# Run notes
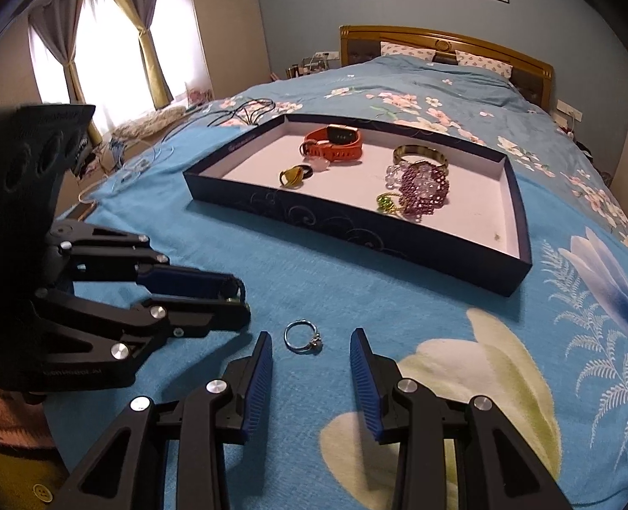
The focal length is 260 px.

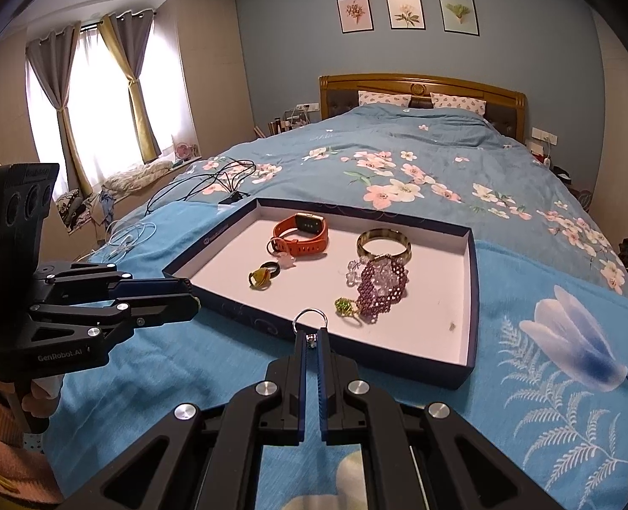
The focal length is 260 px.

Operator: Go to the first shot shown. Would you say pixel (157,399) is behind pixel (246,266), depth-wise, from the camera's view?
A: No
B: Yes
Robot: A: No
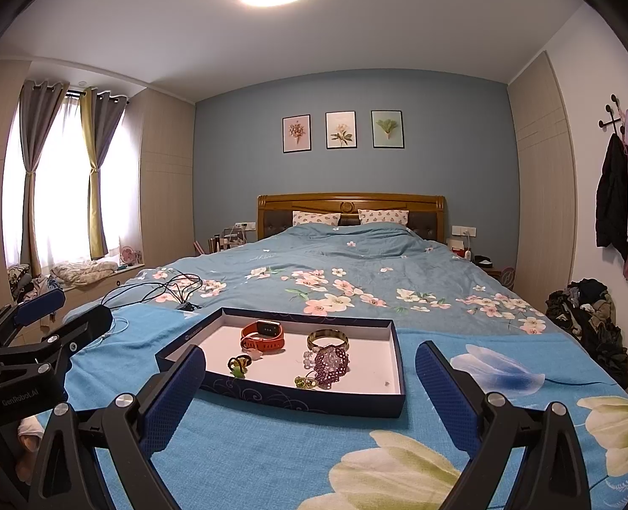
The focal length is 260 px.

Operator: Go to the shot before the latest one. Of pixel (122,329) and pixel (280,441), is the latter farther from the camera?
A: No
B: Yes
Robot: A: No
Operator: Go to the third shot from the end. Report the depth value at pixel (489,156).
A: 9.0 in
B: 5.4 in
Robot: A: 9.0 in
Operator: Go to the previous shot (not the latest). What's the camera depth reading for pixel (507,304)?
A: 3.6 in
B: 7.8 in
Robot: B: 7.8 in
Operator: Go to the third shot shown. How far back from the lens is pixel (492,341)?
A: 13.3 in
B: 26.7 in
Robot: A: 13.3 in
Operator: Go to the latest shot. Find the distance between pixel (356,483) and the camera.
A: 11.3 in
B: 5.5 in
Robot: B: 5.5 in
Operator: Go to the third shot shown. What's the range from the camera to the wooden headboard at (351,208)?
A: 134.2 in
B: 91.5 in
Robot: B: 91.5 in
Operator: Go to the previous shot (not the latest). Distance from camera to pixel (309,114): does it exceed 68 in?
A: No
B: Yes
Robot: B: Yes
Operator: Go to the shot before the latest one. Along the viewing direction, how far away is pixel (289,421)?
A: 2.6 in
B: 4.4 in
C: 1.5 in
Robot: A: 2.6 in
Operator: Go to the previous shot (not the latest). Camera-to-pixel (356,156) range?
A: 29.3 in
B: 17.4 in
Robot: A: 29.3 in
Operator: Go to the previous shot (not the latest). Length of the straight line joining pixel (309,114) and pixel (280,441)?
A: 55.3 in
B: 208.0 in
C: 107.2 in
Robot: C: 107.2 in
